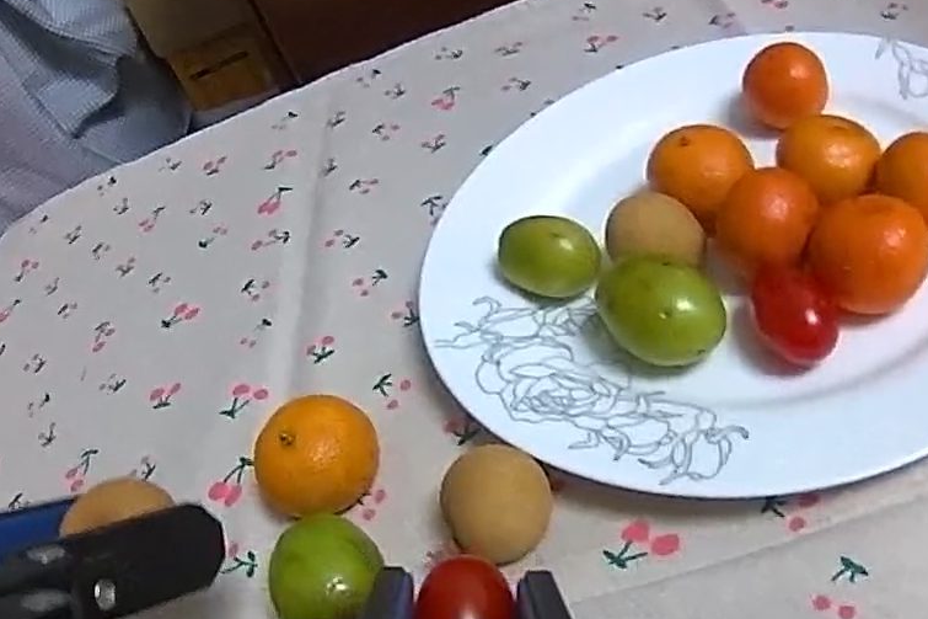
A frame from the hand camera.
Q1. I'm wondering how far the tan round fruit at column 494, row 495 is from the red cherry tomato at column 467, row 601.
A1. 7.3 cm

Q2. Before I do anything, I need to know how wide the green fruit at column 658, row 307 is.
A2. 3.4 cm

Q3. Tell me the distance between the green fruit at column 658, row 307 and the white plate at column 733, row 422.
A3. 3.5 cm

